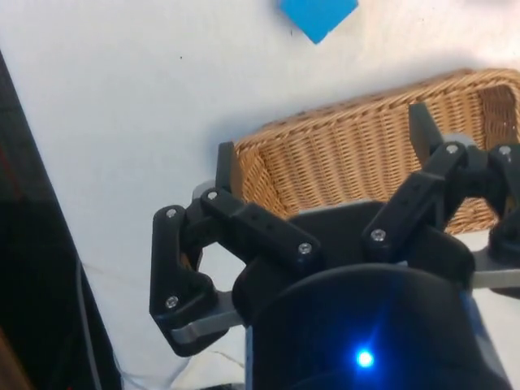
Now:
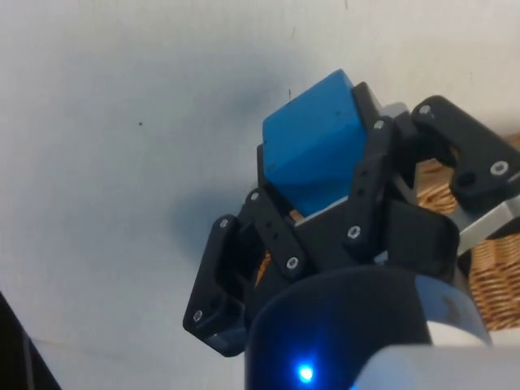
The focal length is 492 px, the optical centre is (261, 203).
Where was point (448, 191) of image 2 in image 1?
[403, 99]
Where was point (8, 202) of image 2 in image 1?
[77, 124]
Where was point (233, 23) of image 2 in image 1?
out of view
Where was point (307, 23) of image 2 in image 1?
out of view
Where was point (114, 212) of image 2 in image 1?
[156, 134]
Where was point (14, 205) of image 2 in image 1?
[81, 126]
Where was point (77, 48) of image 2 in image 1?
out of view
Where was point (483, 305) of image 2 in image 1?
hidden
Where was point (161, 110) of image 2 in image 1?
[196, 47]
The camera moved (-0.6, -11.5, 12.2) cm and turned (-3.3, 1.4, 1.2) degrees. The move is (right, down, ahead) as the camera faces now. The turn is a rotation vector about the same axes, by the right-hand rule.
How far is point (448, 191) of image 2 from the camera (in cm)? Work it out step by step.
Match in image 1: (403, 99)
Lens distortion: small
Corrected for the turn = (403, 99) rotated by (3.3, -1.4, -1.2) degrees = (389, 67)
Parallax in y = 67 - 191 = -124 px
Pixels from centre = 67 - 203 = -136 px
Depth = (focal length · move down - pixels from centre · move ahead) / parallax = (492 · (-11.5) - (-136) · 12.2) / (-124) = (-5658 - (-1659.2)) / (-124) = -3998.8 / (-124) = 32.2 cm
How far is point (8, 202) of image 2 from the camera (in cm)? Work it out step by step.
Match in image 1: (77, 124)
Lens distortion: small
Corrected for the turn = (77, 124) rotated by (3.3, -1.4, -1.2) degrees = (59, 98)
Parallax in y = 98 - 202 = -104 px
Pixels from centre = 98 - 203 = -105 px
Depth = (focal length · move down - pixels from centre · move ahead) / parallax = (492 · (-11.5) - (-105) · 12.2) / (-104) = (-5658 - (-1281)) / (-104) = -4377 / (-104) = 42.1 cm
